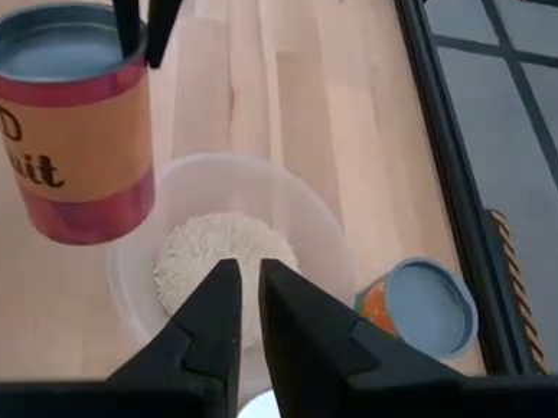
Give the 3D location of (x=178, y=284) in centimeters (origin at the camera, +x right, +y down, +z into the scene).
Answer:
(-6.8, 5.1, 31.0)

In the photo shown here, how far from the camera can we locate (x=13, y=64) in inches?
6.63

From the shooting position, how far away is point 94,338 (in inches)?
11.25

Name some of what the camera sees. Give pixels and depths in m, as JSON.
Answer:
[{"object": "rice bowl", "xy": [231, 237], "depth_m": 0.340}]

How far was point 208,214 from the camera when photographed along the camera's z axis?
1.125 feet

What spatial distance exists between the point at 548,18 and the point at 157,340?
2881 millimetres

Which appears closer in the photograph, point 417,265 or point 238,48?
point 417,265

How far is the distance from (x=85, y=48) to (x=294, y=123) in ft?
0.845

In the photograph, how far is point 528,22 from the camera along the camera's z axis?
7.837 ft

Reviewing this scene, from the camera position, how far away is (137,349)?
0.957ft

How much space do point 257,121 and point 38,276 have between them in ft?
0.716

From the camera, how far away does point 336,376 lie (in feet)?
0.211

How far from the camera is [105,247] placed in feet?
1.030

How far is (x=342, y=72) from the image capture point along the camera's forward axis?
470 mm

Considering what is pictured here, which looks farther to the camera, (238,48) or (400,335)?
(238,48)

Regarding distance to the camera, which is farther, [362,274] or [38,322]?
[362,274]

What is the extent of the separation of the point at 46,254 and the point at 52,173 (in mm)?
147

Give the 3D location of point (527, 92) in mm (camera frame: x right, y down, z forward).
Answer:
(1016, -482, 2115)
